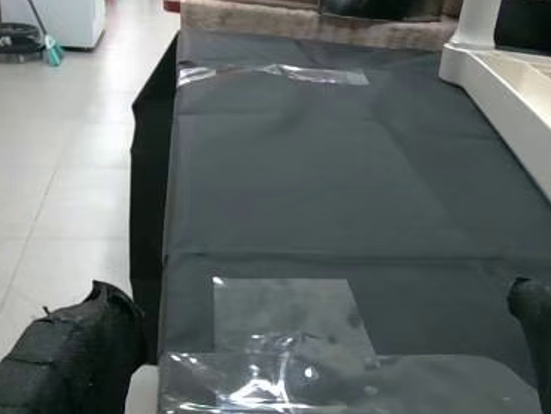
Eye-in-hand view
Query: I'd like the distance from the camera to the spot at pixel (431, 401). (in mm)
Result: 188
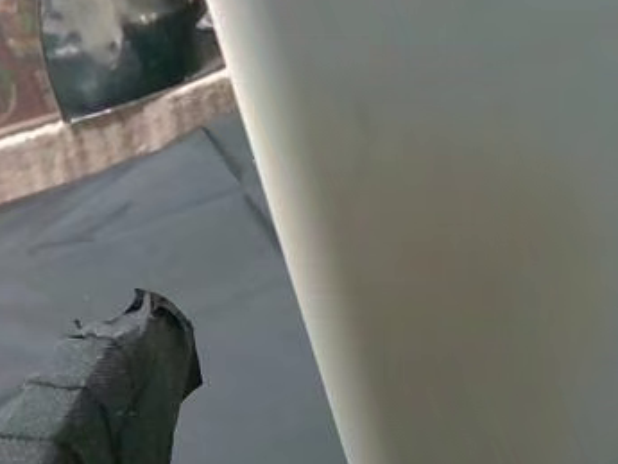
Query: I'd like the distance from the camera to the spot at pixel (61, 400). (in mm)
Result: 74
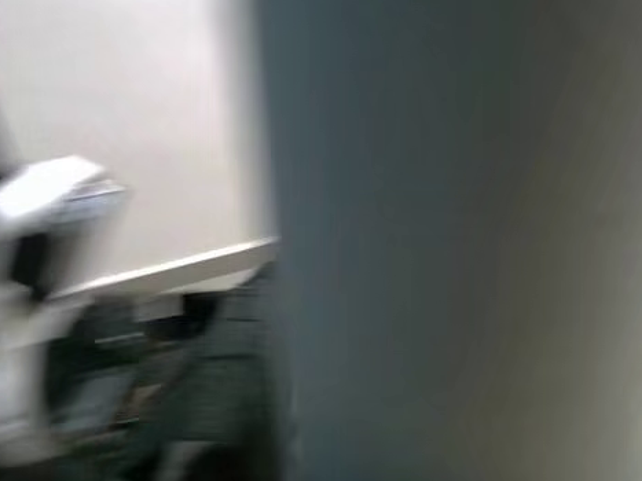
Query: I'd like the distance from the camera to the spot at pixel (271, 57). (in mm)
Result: 51
